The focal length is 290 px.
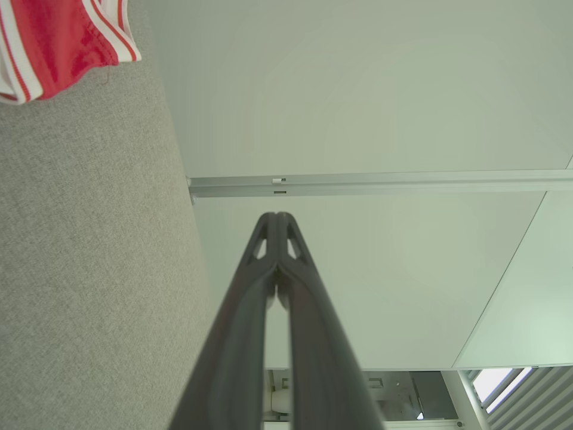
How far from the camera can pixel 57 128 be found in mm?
155

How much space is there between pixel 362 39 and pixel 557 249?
83.1 cm

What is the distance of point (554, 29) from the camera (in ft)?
1.71

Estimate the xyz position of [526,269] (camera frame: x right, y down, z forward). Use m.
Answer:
(0.725, 0.165, 0.909)

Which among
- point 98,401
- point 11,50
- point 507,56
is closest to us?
point 11,50

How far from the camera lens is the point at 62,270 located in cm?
16.1

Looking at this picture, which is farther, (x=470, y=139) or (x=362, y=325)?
(x=362, y=325)

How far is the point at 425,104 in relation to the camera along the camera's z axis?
2.041 feet

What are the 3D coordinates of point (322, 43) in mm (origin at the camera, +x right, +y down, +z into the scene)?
(70, -337, 565)

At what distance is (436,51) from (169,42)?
523 millimetres

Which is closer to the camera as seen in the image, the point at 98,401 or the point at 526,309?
the point at 98,401

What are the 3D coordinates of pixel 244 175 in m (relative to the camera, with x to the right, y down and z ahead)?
(-0.106, -0.099, 0.734)

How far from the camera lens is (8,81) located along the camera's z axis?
0.364 feet

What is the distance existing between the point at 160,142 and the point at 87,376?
0.707 feet

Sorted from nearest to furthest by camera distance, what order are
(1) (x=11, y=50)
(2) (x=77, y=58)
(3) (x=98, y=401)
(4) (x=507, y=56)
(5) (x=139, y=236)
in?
(1) (x=11, y=50)
(2) (x=77, y=58)
(3) (x=98, y=401)
(5) (x=139, y=236)
(4) (x=507, y=56)

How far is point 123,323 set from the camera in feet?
0.72

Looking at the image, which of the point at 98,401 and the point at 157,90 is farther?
the point at 157,90

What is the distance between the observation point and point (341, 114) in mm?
644

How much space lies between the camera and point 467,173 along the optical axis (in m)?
0.72

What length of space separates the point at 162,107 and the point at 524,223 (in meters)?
0.94

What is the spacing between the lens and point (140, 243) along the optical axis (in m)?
0.25

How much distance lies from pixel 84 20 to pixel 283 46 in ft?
1.61

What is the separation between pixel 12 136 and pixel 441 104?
2.301 feet
